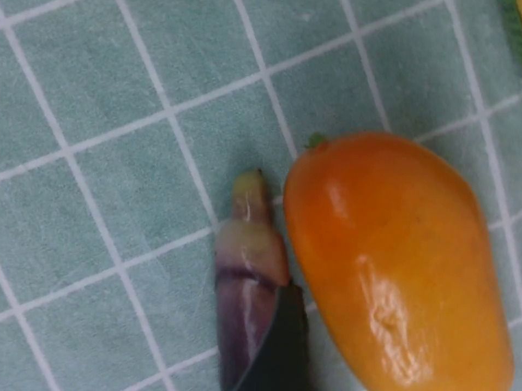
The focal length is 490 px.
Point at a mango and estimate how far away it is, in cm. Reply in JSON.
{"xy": [385, 243], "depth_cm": 15.1}
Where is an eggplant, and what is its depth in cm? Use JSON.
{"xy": [249, 271], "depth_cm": 16.9}
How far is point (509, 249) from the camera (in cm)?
22.6
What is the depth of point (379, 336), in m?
0.157
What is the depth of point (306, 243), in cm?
16.0
